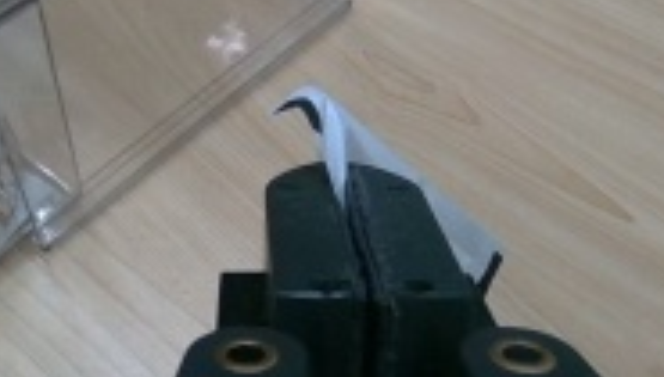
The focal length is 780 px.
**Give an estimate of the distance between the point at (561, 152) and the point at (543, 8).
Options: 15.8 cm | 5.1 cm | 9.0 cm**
9.0 cm

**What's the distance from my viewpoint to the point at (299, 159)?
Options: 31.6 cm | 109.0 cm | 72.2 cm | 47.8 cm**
31.6 cm

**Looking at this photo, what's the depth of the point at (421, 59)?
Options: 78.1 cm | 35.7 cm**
35.7 cm

